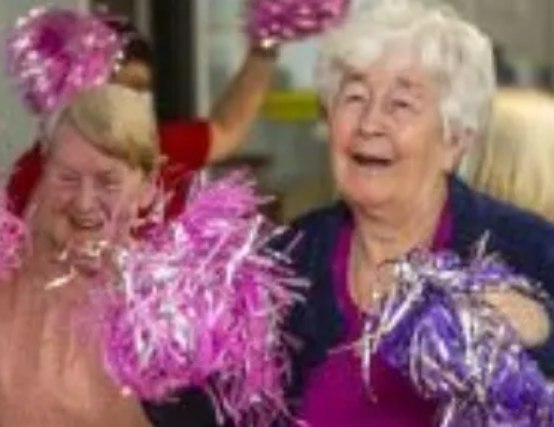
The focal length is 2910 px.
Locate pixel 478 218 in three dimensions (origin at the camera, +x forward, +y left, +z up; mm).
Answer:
(2838, -197, -5)

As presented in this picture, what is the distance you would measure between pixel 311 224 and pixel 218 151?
7.29 feet

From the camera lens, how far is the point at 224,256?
2.61 m

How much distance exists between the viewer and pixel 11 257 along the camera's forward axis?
2.91 meters

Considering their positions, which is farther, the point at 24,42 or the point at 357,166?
the point at 24,42

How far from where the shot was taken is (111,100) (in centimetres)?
311

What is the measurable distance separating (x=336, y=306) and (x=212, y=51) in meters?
5.54

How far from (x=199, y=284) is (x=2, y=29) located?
383 cm

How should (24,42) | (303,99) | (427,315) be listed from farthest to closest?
(303,99)
(24,42)
(427,315)

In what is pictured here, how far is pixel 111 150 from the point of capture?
302 cm

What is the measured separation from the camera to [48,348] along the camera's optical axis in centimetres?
307

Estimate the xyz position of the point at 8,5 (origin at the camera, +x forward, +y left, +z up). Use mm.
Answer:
(6479, 596, 462)

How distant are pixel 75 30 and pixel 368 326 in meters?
1.24

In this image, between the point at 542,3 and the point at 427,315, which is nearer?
the point at 427,315

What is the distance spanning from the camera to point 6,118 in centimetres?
622

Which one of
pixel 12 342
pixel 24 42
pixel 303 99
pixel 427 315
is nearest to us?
pixel 427 315

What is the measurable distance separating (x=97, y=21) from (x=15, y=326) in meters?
0.77

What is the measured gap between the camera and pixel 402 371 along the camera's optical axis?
251cm

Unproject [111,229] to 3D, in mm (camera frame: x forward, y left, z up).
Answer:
(2909, 165, -16)

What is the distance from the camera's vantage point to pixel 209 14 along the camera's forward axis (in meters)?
8.27

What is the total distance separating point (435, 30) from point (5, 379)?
62cm

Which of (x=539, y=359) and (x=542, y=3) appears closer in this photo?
(x=539, y=359)

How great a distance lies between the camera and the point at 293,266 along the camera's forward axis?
2.86m
